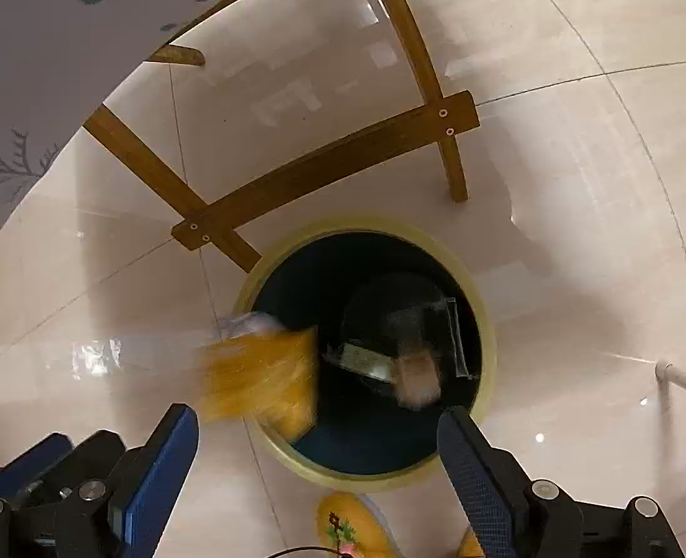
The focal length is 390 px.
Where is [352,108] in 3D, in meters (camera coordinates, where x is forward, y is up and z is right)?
(0.617, 0.293, 0.020)

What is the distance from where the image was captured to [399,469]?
1.009 ft

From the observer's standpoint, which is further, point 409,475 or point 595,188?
point 595,188

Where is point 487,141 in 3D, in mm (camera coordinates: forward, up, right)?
(527, 208, 219)

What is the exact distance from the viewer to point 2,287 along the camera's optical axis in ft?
3.354

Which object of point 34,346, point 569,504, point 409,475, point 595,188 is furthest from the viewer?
point 34,346

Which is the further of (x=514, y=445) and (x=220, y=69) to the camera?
(x=220, y=69)

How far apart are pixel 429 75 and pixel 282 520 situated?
73.8 cm

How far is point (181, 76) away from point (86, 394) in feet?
2.740

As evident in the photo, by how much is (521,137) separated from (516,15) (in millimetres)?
256

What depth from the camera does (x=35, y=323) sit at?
911 mm

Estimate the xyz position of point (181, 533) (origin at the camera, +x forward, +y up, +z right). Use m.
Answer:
(0.686, -0.580, -0.366)

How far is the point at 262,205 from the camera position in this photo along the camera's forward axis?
492 millimetres

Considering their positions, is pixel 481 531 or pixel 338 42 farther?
pixel 338 42

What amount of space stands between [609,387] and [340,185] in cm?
51.6

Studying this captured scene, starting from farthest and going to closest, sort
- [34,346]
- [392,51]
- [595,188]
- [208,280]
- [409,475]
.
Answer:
[34,346], [208,280], [392,51], [595,188], [409,475]

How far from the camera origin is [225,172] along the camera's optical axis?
2.285ft

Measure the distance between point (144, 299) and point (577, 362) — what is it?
0.812 metres

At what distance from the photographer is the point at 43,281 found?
2.942 ft

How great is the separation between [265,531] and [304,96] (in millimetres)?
825

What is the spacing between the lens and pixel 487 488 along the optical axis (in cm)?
7.4

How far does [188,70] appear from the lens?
75.2 cm

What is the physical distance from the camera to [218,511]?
65.7cm
